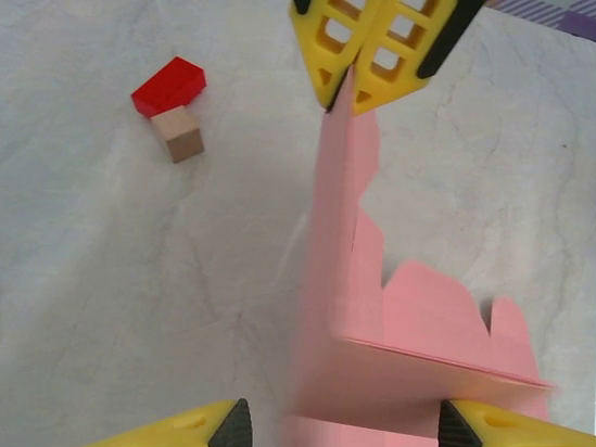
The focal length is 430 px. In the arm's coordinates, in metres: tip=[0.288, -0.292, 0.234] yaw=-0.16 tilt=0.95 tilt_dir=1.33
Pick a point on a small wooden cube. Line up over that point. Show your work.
Small wooden cube: pixel (177, 127)
Going straight down, the gripper lands at: (344, 423)
Gap right in the picture ≈ -0.118 m
Gap up in the picture ≈ 0.253 m
Picture right, in the arm's axes = (cos(yaw), sin(yaw)) = (cos(-0.16), sin(-0.16)) = (0.987, -0.159)
Picture up, in the arm's axes = (-sin(yaw), cos(yaw)) = (0.159, 0.987)
Move = gap right · picture right + gap up · picture up = -0.118 · (0.987, -0.159) + 0.253 · (0.159, 0.987) = (-0.076, 0.268) m
Target = tip + move = (0.288, -0.292) + (-0.076, 0.268) = (0.212, -0.024) m
Length of the move = √((-0.076)² + 0.268²) = 0.279 m
Lined up to begin with (within 0.02 m)? 0.279 ≥ 0.02, so no
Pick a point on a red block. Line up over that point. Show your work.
Red block: pixel (177, 84)
Going straight down, the gripper lands at: (344, 423)
Gap right in the picture ≈ -0.129 m
Gap up in the picture ≈ 0.310 m
Picture right, in the arm's axes = (cos(yaw), sin(yaw)) = (cos(-0.16), sin(-0.16)) = (0.987, -0.159)
Picture up, in the arm's axes = (-sin(yaw), cos(yaw)) = (0.159, 0.987)
Move = gap right · picture right + gap up · picture up = -0.129 · (0.987, -0.159) + 0.310 · (0.159, 0.987) = (-0.078, 0.326) m
Target = tip + move = (0.288, -0.292) + (-0.078, 0.326) = (0.210, 0.034) m
Length of the move = √((-0.078)² + 0.326²) = 0.335 m
Lined up to begin with (within 0.02 m)? 0.335 ≥ 0.02, so no
